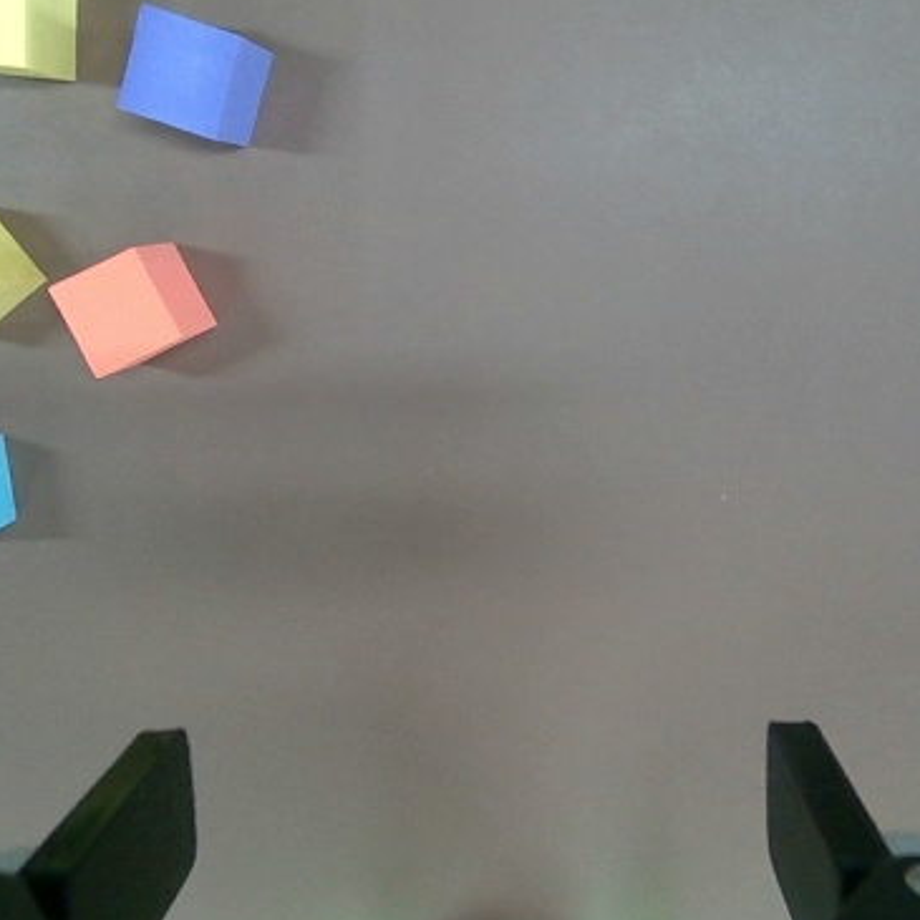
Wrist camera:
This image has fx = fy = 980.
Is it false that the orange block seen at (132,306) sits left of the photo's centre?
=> No
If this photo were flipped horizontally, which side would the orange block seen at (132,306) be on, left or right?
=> Right
